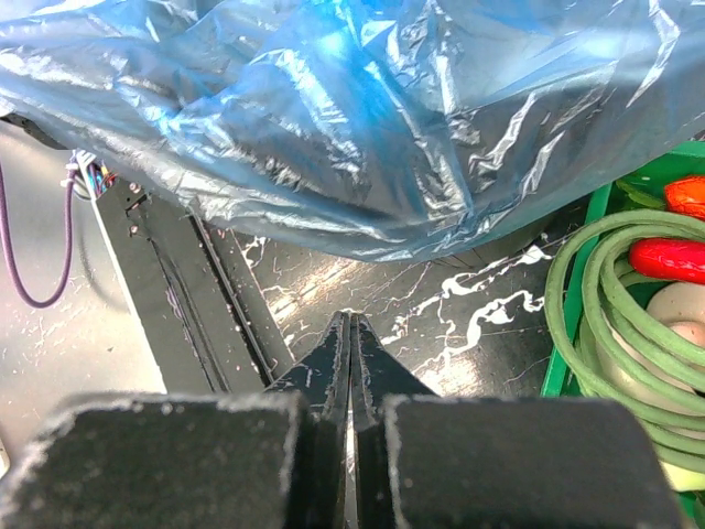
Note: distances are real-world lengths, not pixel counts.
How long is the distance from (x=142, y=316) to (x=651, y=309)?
1.737ft

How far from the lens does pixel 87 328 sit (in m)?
0.560

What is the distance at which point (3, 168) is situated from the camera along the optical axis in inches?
26.50

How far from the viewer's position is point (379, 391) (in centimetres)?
8.2

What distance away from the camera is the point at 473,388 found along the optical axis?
15.25 inches

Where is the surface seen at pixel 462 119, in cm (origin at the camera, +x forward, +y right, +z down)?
(15.1, 3.7, -5.3)

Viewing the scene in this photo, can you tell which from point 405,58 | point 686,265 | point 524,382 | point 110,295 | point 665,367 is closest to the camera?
point 405,58

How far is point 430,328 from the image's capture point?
408 mm

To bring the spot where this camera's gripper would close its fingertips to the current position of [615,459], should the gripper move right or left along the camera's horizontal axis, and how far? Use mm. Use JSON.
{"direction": "right", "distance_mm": 21}

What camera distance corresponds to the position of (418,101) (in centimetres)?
15.3

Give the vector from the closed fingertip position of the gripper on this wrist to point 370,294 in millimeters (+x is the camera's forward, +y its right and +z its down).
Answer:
(285, 16, 6)

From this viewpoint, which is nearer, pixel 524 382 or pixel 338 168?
pixel 338 168

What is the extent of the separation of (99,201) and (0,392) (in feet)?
1.014

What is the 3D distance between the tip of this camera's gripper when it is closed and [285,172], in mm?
60

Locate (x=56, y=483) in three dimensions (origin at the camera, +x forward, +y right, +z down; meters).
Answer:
(0.030, -0.021, 0.015)

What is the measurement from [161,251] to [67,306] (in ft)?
0.567

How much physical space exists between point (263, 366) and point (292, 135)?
36.0cm

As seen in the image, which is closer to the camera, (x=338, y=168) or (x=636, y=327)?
(x=338, y=168)

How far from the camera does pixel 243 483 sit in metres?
0.030

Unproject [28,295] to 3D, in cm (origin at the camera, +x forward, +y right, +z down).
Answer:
(60.2, -46.4, 3.8)

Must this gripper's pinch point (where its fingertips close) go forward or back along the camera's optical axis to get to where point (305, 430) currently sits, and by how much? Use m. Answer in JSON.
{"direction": "back", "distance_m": 0.108}

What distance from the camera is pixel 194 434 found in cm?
3.3

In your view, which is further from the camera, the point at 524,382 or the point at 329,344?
the point at 524,382

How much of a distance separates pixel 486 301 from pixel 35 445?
38.8 centimetres

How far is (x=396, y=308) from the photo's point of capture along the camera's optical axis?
1.386 ft

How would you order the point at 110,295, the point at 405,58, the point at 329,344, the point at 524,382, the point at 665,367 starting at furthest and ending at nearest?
the point at 110,295 > the point at 524,382 > the point at 665,367 > the point at 405,58 > the point at 329,344

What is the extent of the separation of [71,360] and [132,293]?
0.440 feet
